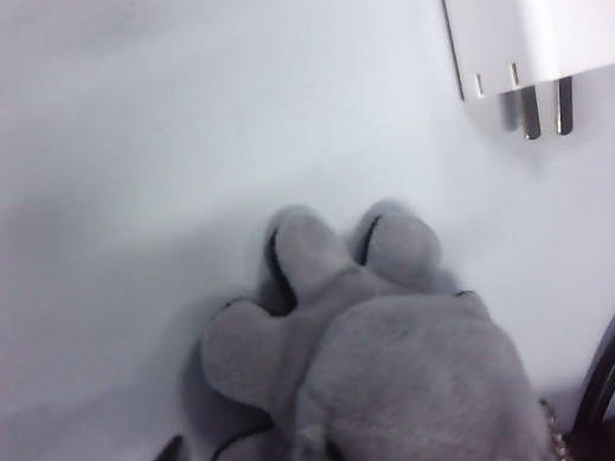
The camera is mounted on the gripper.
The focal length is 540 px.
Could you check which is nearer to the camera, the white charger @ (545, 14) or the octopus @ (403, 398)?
the octopus
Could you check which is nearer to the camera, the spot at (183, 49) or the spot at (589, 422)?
the spot at (183, 49)
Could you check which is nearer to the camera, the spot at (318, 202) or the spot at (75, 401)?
the spot at (75, 401)
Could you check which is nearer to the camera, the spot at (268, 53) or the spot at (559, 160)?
the spot at (268, 53)
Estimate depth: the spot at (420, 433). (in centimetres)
approximately 9.6 centimeters
